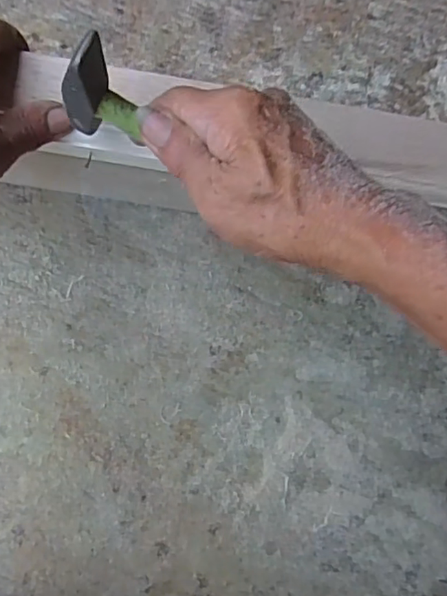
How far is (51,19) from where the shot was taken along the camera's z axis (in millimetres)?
489

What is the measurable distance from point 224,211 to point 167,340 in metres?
0.204

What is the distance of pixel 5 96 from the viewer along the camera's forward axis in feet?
1.153

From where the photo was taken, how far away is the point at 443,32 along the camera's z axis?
1.822 feet

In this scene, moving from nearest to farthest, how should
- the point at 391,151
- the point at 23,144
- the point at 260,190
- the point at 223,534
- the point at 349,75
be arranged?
the point at 260,190 → the point at 23,144 → the point at 391,151 → the point at 223,534 → the point at 349,75

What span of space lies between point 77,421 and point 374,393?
10.00 inches

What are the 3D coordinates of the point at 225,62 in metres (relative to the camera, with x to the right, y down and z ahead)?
(-0.002, -0.206, 0.512)

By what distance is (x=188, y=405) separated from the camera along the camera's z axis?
444 millimetres

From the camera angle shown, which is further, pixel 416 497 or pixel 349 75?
pixel 349 75

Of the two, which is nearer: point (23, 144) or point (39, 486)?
point (23, 144)

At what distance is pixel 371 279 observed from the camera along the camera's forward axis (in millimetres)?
258

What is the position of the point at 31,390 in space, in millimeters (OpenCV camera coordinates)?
(-161, 78, 423)

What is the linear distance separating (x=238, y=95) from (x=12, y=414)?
11.88 inches

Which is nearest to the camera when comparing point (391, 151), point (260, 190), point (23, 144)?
point (260, 190)

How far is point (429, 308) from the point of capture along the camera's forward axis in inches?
9.66

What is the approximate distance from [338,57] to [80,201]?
10.51 inches

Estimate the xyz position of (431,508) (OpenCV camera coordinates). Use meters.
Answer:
(0.175, 0.182, 0.464)

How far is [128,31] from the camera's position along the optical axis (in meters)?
0.501

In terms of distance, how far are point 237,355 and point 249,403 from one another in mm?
42

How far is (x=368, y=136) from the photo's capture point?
382 mm

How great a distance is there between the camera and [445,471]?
0.473m

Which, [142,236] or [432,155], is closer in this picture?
[432,155]
